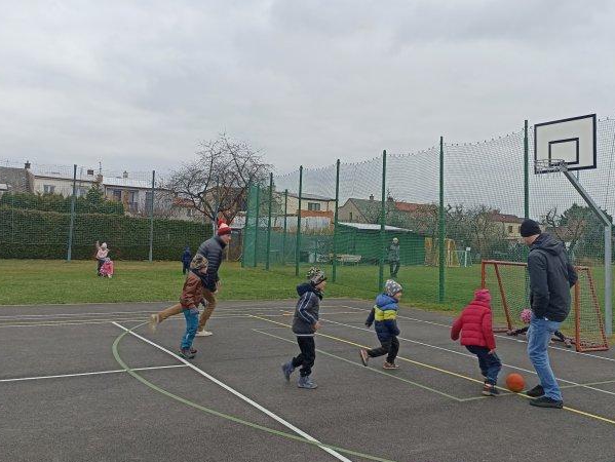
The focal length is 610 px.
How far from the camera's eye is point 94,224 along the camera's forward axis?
34927 mm

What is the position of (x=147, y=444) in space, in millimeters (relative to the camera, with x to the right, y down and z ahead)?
(-1385, 1846, 5403)

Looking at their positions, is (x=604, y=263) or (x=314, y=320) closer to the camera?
(x=314, y=320)

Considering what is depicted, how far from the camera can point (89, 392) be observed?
23.4ft

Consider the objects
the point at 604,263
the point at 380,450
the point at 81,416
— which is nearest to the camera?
the point at 380,450

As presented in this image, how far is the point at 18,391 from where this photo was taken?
281 inches

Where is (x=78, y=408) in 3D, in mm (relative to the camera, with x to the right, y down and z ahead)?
(-2379, 1841, 6501)

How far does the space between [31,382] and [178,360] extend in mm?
2024

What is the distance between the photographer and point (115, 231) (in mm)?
35685

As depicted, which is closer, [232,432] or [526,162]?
[232,432]

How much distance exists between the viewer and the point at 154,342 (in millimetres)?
10435

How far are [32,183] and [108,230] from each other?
1387 inches

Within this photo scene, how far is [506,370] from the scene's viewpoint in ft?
28.7

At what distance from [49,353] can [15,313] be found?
495cm

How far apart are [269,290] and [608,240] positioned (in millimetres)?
11248

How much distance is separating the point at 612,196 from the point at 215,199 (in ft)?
118

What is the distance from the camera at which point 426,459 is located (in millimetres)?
5056

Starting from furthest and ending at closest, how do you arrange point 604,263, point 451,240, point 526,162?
point 451,240 > point 526,162 > point 604,263

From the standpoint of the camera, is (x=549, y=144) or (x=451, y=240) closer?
(x=549, y=144)

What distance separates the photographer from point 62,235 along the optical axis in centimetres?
3366

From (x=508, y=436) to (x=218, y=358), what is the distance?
4732 millimetres

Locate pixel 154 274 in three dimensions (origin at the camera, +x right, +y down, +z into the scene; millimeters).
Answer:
(-6561, 1866, 26497)

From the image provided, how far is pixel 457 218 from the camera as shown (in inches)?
678
